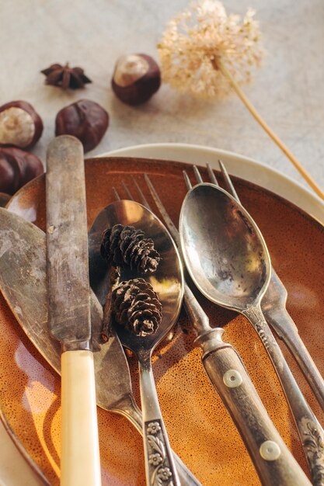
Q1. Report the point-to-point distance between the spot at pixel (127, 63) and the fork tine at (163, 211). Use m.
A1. 0.125 meters

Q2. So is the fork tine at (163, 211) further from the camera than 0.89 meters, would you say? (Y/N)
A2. N

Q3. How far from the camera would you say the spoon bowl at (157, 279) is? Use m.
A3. 0.360 meters

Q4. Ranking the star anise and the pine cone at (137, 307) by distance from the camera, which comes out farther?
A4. the star anise

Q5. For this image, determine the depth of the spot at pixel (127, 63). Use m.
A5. 0.471 meters

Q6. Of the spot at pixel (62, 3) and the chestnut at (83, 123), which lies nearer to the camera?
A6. the chestnut at (83, 123)

